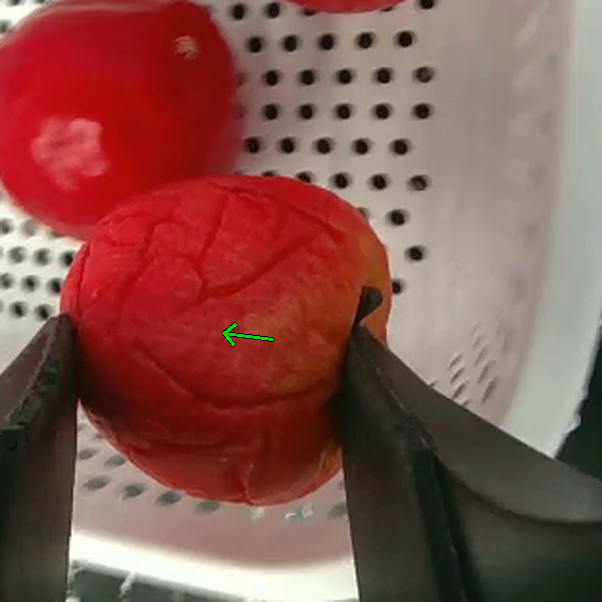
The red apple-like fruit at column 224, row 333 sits 12.4 cm from the camera.
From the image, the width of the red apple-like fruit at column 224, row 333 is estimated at 5.3 cm.
